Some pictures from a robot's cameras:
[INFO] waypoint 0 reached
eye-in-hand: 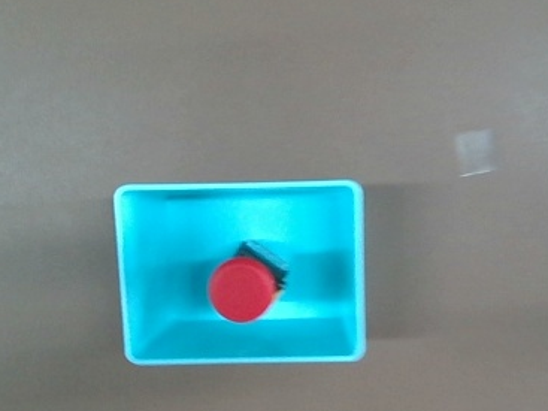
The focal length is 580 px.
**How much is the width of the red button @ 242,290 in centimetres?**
3.8

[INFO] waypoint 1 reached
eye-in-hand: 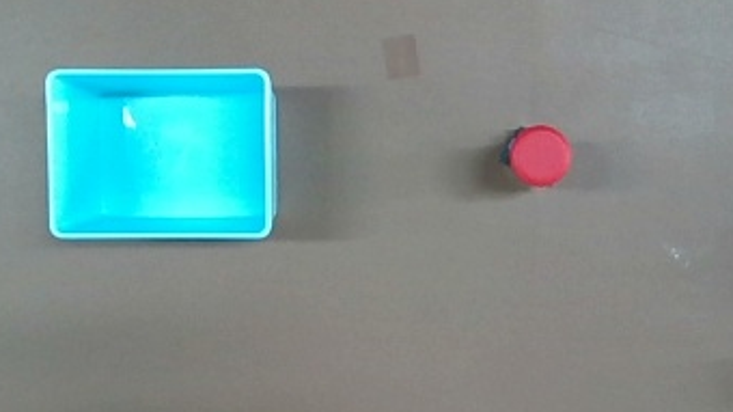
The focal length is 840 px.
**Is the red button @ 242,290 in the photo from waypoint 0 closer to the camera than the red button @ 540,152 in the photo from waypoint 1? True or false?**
True.

